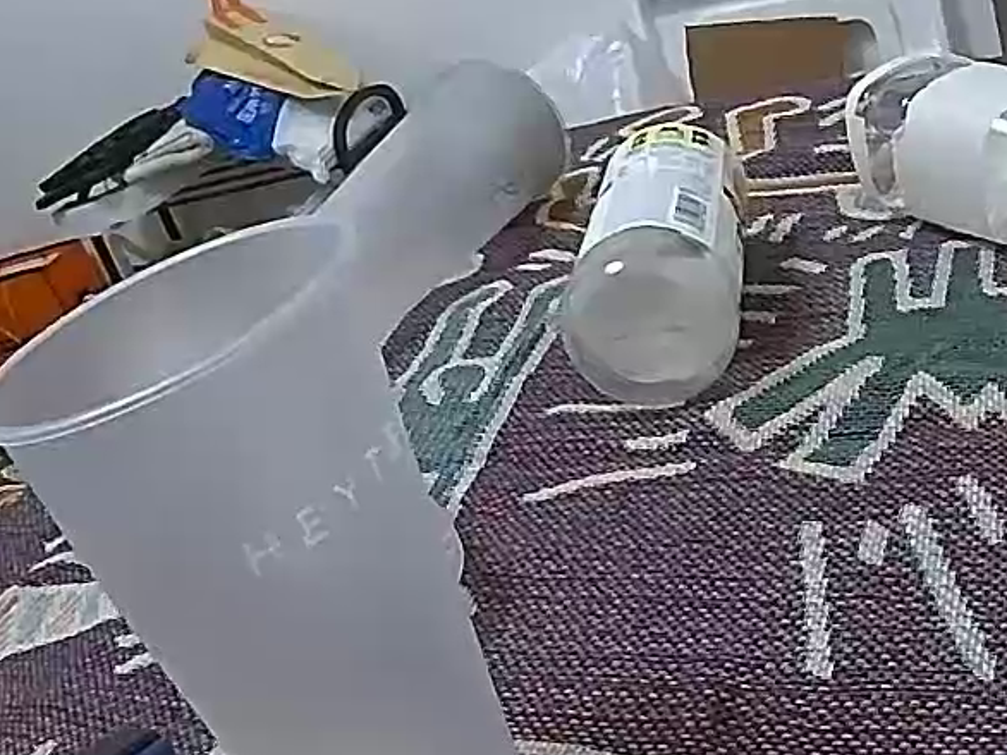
If the camera were centred on the plastic bottle @ x=650, y=312 and should pan to centre the frosted plastic cup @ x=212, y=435, which pan direction would be an error, right or left?
Right
Which has fewer pixel columns between it and the image's right edge: the plastic bottle @ x=650, y=312 or the frosted plastic cup?
The plastic bottle
Sweeping upward from the bottom border of the picture, would the frosted plastic cup be reached after the plastic bottle @ x=650, y=312?
No
